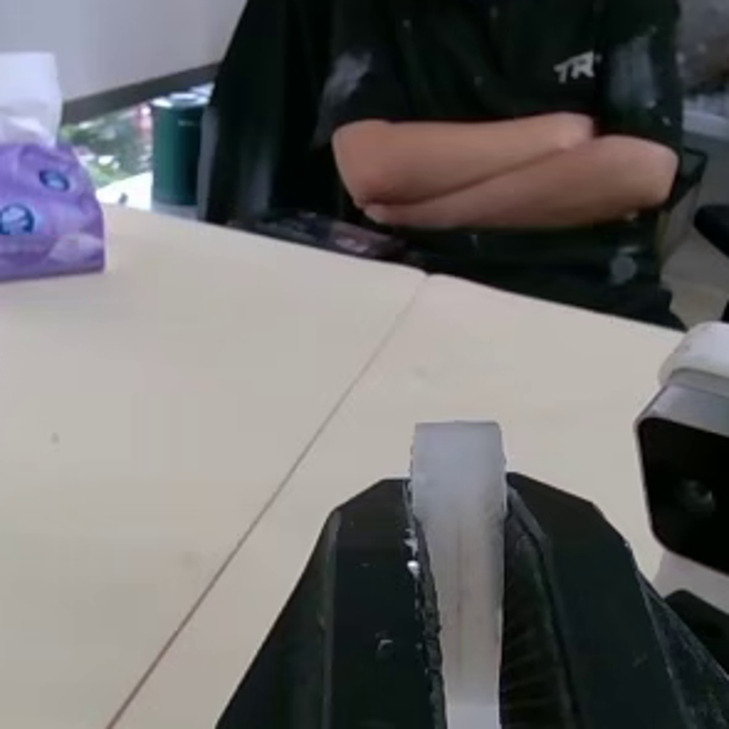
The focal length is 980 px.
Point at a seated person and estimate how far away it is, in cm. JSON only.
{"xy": [515, 60], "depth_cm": 110.8}
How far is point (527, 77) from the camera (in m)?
1.109
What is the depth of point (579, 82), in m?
1.111
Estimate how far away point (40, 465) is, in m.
0.470
